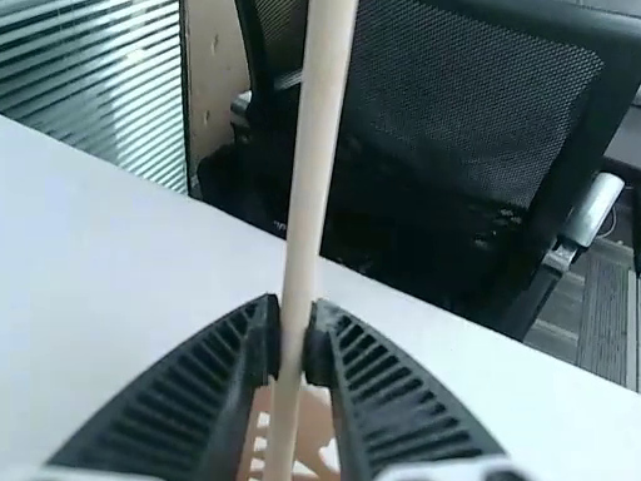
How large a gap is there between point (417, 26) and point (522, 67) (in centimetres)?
9.9

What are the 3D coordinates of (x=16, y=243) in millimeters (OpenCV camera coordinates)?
(-224, 2, 415)

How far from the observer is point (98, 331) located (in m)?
0.370

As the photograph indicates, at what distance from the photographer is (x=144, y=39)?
1.072 metres

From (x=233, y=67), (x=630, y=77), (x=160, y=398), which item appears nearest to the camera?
(x=160, y=398)

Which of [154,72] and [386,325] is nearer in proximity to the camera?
[386,325]

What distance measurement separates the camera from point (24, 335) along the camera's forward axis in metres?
0.359

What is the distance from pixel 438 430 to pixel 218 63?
877 mm

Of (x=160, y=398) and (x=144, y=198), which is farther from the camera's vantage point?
(x=144, y=198)

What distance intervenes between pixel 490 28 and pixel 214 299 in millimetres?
321

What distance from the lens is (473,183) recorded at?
0.627 metres

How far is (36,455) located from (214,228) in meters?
0.207

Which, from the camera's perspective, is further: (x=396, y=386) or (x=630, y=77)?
(x=630, y=77)

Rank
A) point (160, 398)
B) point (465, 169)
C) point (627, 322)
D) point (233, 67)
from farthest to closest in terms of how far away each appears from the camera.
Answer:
point (627, 322) → point (233, 67) → point (465, 169) → point (160, 398)

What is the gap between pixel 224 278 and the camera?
0.419 metres

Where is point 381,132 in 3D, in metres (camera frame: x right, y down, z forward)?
(0.068, -0.122, 0.638)

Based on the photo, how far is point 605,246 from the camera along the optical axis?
1.732 metres

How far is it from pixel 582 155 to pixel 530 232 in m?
0.116

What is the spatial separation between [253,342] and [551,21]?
438 millimetres

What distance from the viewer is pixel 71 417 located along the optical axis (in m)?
0.324

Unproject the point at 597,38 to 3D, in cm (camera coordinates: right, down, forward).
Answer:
(21.7, -15.9, 45.0)

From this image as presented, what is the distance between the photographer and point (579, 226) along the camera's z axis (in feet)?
2.246

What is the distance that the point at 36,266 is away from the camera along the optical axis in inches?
15.82
